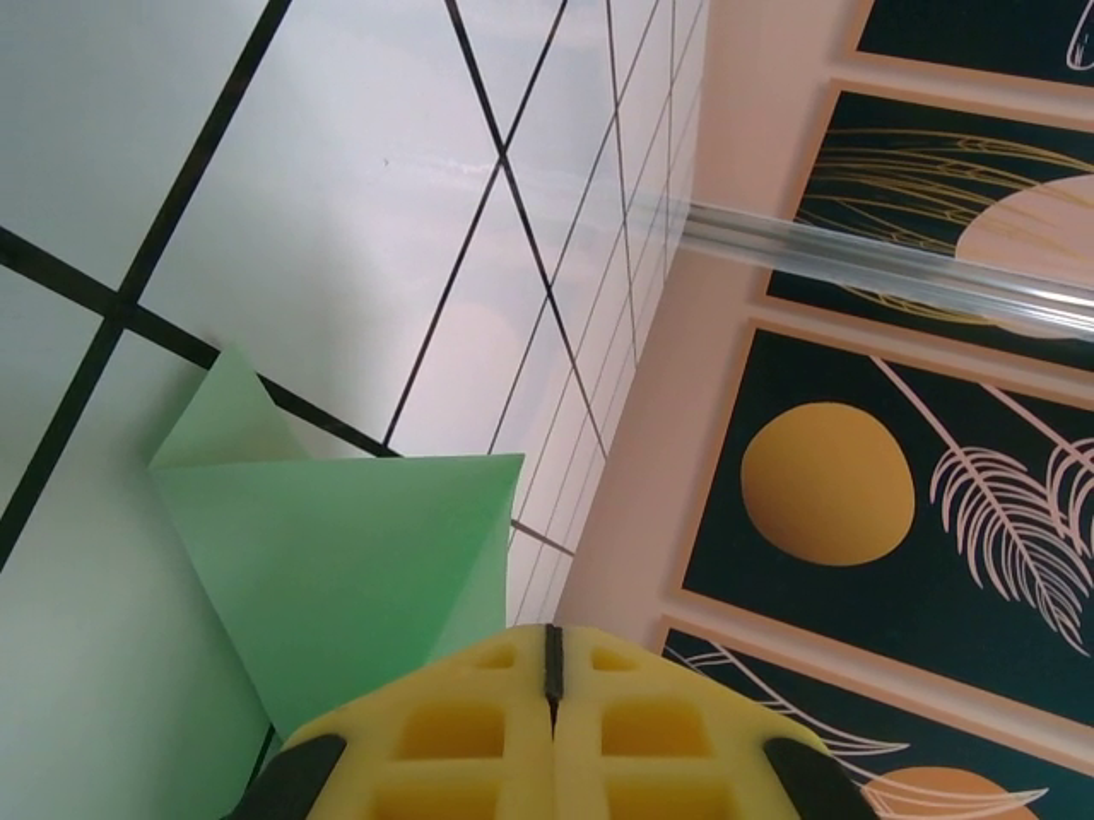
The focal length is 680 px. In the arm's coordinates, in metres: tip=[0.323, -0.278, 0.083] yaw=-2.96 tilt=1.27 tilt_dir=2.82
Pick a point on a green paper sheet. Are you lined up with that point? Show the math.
Green paper sheet: at (351, 571)
Where the gripper would land if lowered vertically: (125, 503)
Gap right in the image ≈ 0.011 m
Gap up in the image ≈ -0.033 m
Image right, in the arm's axes = (cos(yaw), sin(yaw)) = (cos(-2.96), sin(-2.96)) = (-0.984, -0.181)
Image up, in the arm's axes = (-sin(yaw), cos(yaw)) = (0.181, -0.984)
Move = gap right × image right + gap up × image up = 0.011 × (-0.984, -0.181) + (-0.033) × (0.181, -0.984) = (-0.017, 0.030) m
Goal = tip + move = (0.323, -0.278) + (-0.017, 0.030) = (0.306, -0.248) m
Length of the move = √((-0.017)² + 0.030²) = 0.034 m
Lined up (within 0.02 m)? 0.034 ≥ 0.02, so no
